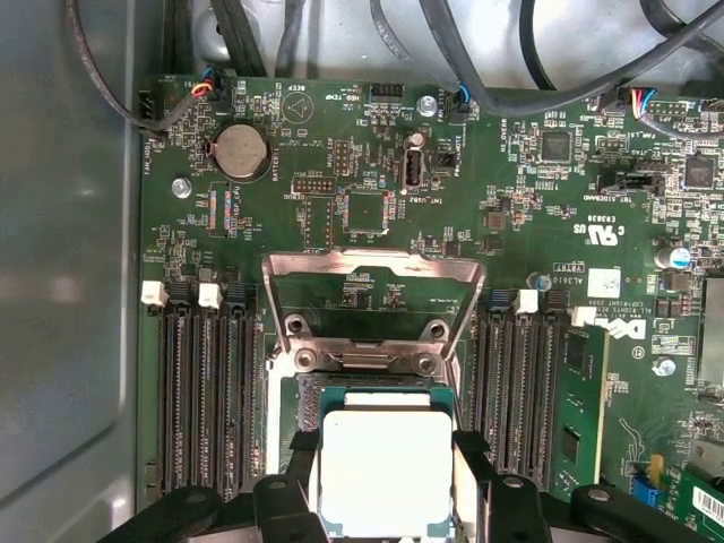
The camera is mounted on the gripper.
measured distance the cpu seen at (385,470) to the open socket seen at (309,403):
4 centimetres
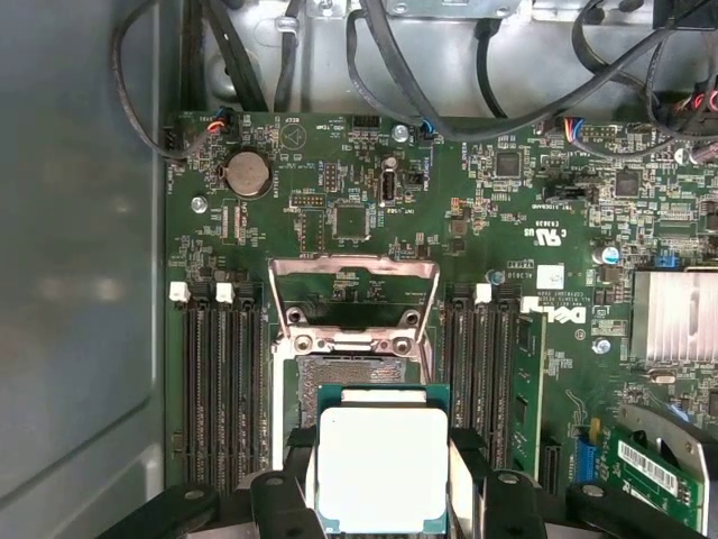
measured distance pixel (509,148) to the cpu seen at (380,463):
15 centimetres
